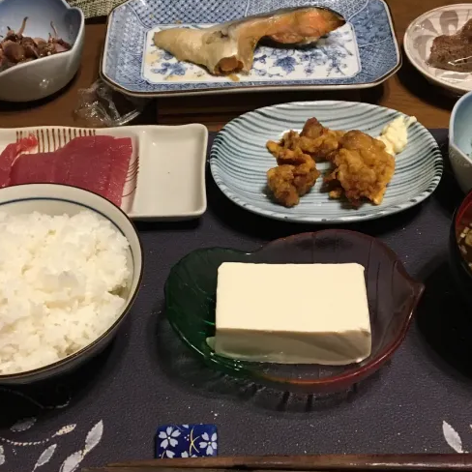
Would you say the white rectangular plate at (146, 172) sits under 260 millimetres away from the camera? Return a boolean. False
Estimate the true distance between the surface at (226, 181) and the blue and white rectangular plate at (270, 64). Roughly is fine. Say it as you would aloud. One hundred forty-six millimetres
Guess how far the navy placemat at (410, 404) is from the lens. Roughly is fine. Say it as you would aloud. Four hundred nineteen millimetres
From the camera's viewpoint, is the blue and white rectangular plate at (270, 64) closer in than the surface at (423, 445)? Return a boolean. False
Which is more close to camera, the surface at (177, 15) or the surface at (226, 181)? The surface at (226, 181)
